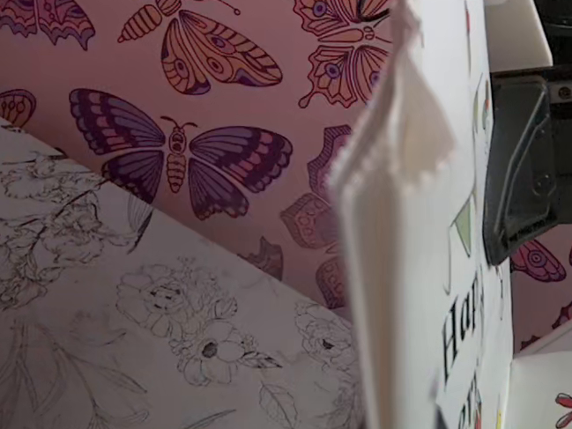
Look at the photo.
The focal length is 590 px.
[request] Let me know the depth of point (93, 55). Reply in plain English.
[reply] The camera is separated from point (93, 55) by 846 mm.
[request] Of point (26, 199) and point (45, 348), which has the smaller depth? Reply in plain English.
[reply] Weighing point (26, 199) against point (45, 348) for camera distance, the nearer is point (45, 348).
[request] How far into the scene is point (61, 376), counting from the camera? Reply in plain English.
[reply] The distance between the lens and point (61, 376) is 601 mm.
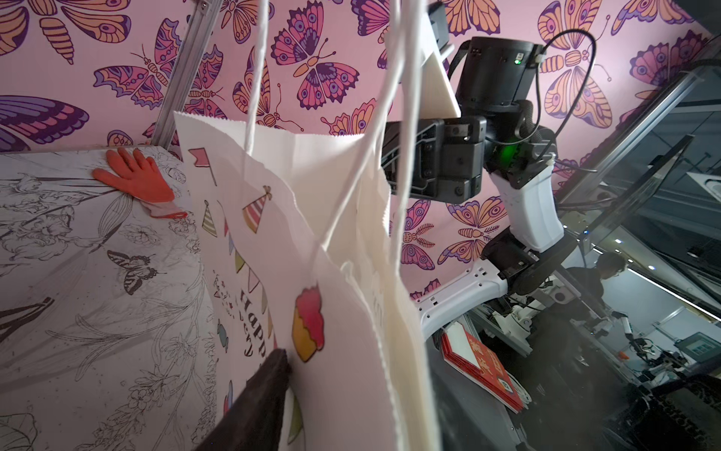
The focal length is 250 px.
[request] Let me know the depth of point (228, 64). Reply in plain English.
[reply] The camera is separated from point (228, 64) by 662 mm.
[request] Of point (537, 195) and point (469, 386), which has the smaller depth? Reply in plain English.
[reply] Weighing point (537, 195) against point (469, 386) for camera distance, the nearer is point (537, 195).
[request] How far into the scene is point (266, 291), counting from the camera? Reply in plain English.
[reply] The distance between the lens and point (266, 291) is 105 mm.
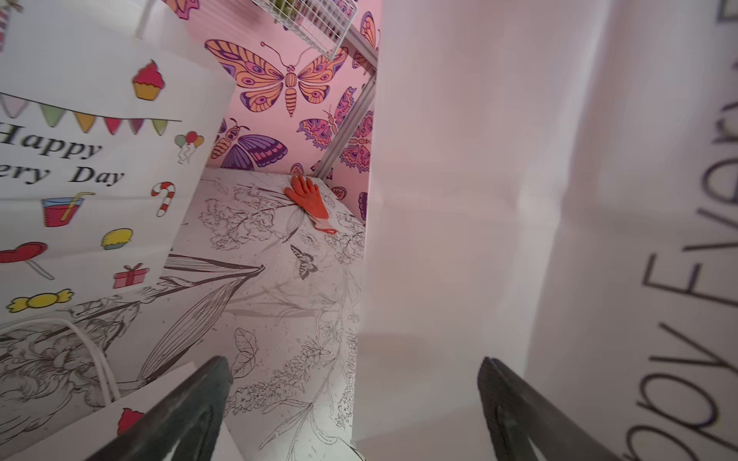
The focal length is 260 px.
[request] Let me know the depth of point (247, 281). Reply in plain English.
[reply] The camera is separated from point (247, 281) by 427 mm.
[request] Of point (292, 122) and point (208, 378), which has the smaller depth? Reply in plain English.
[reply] Weighing point (292, 122) against point (208, 378) for camera distance, the nearer is point (208, 378).
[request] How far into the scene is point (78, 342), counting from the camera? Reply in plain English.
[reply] The distance between the lens and point (78, 342) is 253 mm.
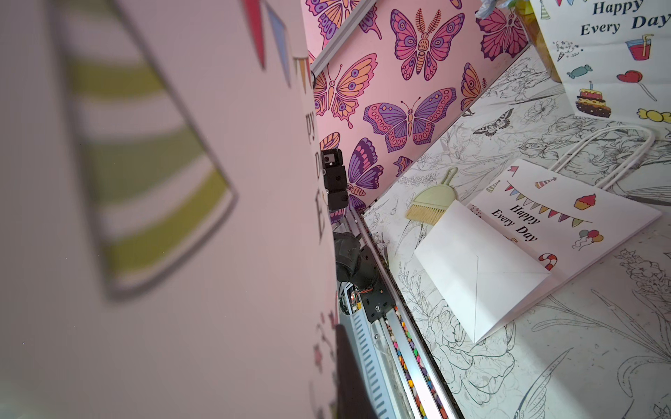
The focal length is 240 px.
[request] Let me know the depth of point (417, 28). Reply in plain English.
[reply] The camera is separated from point (417, 28) by 661 mm.
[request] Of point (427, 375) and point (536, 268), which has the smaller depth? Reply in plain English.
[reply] Weighing point (427, 375) against point (536, 268) for camera distance, the nearer is point (536, 268).
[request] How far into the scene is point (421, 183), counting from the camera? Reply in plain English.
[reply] The distance between the lens and point (421, 183) is 657 mm.
